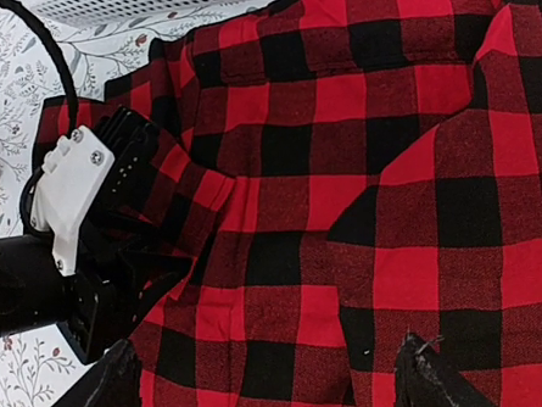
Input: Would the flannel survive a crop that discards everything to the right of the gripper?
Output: no
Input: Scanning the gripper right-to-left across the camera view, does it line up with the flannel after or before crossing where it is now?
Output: before
